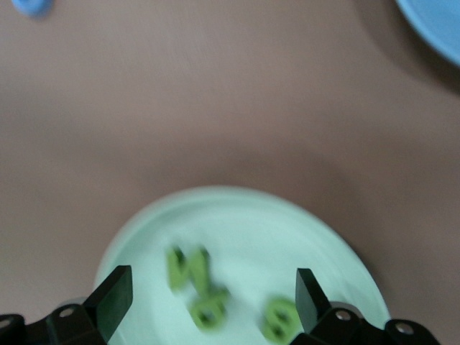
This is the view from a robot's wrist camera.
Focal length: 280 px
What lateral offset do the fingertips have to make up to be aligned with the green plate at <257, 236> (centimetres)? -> Right: 3 centimetres.
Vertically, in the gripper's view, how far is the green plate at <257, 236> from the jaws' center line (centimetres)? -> Up: 2 centimetres.
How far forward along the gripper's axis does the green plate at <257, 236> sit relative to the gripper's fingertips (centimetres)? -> 3 centimetres.
